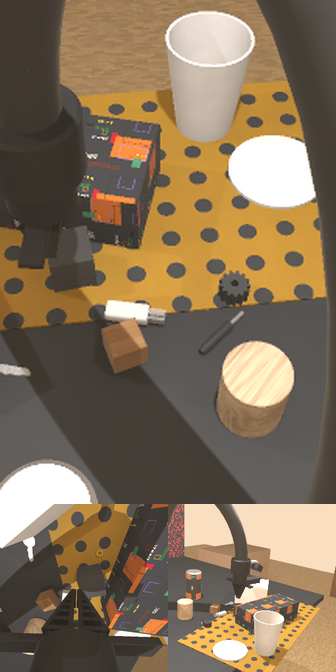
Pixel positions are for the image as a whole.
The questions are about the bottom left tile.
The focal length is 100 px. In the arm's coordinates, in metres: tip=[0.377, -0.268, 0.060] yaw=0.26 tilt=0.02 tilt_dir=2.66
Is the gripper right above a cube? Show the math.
Cube: at (91, 580)
Where the gripper would land: (77, 570)
Offset right in the image ≈ 0.022 m
Offset up in the image ≈ 0.004 m
Image right, in the arm's axes = (cos(yaw), sin(yaw)) = (cos(0.26), sin(0.26)) = (0.966, 0.257)
Image up, in the arm's axes = (-sin(yaw), cos(yaw)) = (-0.257, 0.966)
Move = offset right * image right + offset up * image up = 0.022 * (0.966, 0.257) + 0.004 * (-0.257, 0.966) = (0.020, 0.010) m
Target = tip + move = (0.377, -0.268) + (0.020, 0.010) = (0.397, -0.258) m
Length of the move = sqrt(0.020^2 + 0.010^2) = 0.022 m
Lined up (within 0.02 m)? 0.022 >= 0.02, so no
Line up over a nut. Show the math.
Nut: at (100, 554)
Where the gripper would land: (77, 570)
Offset right in the image ≈ 0.036 m
Offset up in the image ≈ 0.032 m
Image right, in the arm's axes = (cos(yaw), sin(yaw)) = (cos(0.26), sin(0.26)) = (0.966, 0.257)
Image up, in the arm's axes = (-sin(yaw), cos(yaw)) = (-0.257, 0.966)
Move = offset right * image right + offset up * image up = 0.036 * (0.966, 0.257) + 0.032 * (-0.257, 0.966) = (0.027, 0.040) m
Target = tip + move = (0.377, -0.268) + (0.027, 0.040) = (0.404, -0.228) m
Length of the move = sqrt(0.027^2 + 0.040^2) = 0.048 m
Lined up to begin with (within 0.02 m)? 0.048 >= 0.02, so no
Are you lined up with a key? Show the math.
Key: at (30, 545)
Where the gripper would land: (77, 570)
Offset right in the image ≈ -0.079 m
Offset up in the image ≈ 0.043 m
Image right, in the arm's axes = (cos(yaw), sin(yaw)) = (cos(0.26), sin(0.26)) = (0.966, 0.257)
Image up, in the arm's axes = (-sin(yaw), cos(yaw)) = (-0.257, 0.966)
Move = offset right * image right + offset up * image up = -0.079 * (0.966, 0.257) + 0.043 * (-0.257, 0.966) = (-0.087, 0.021) m
Target = tip + move = (0.377, -0.268) + (-0.087, 0.021) = (0.290, -0.247) m
Length of the move = sqrt((-0.087)^2 + 0.021^2) = 0.089 m
Lined up (within 0.02 m)? 0.089 >= 0.02, so no
